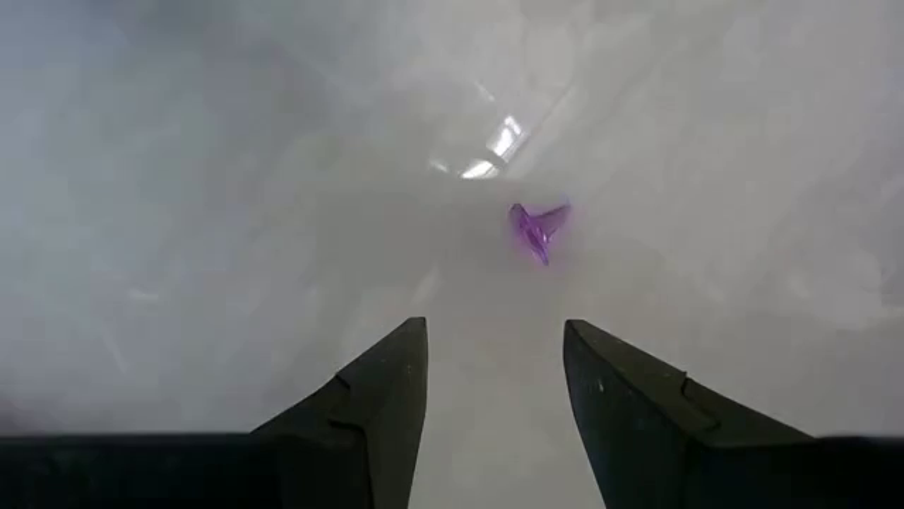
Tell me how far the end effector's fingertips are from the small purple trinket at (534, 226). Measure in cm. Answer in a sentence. Measured at the fingertips, my distance to the small purple trinket at (534, 226) is 6.6 centimetres.
